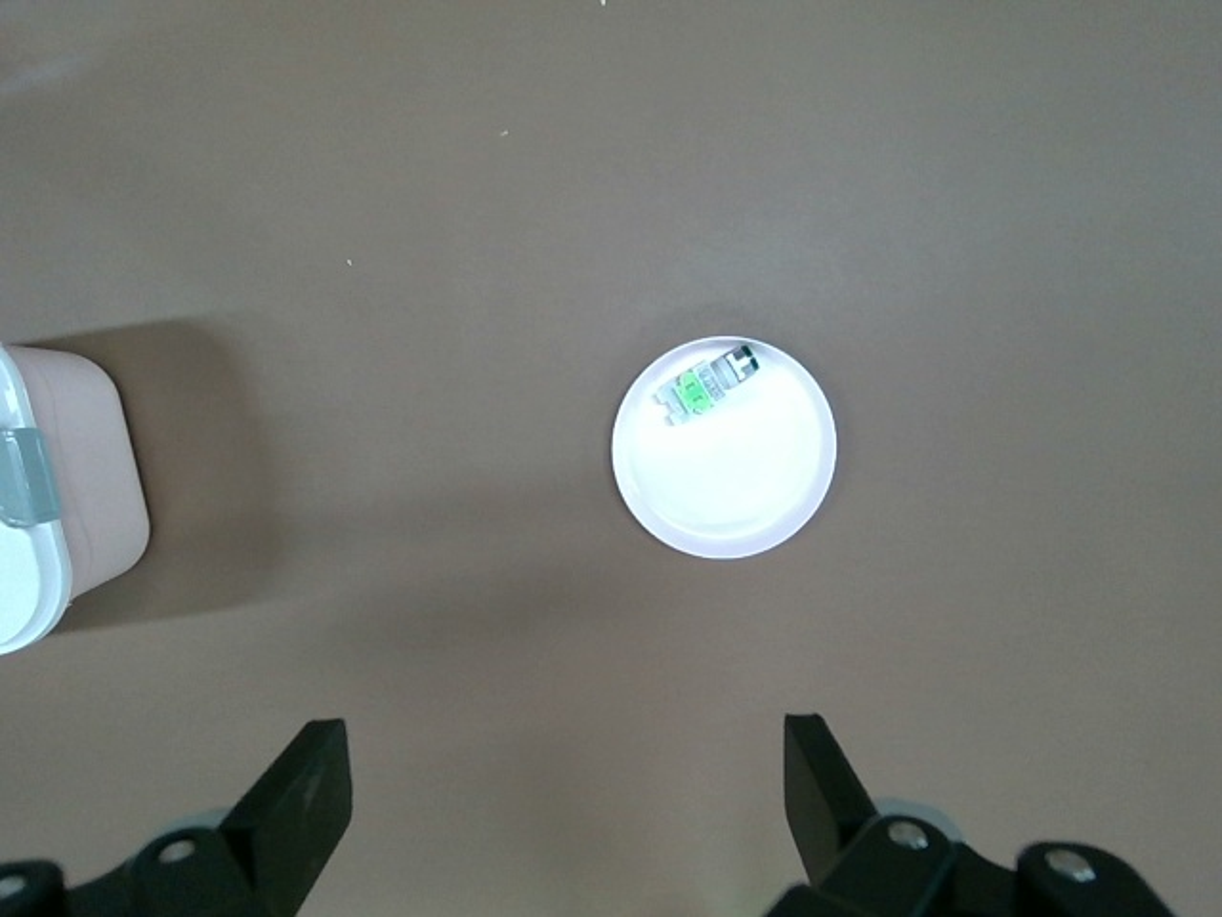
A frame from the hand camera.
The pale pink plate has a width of 0.186 m.
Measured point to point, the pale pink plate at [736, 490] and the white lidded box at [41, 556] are 0.514 m apart.
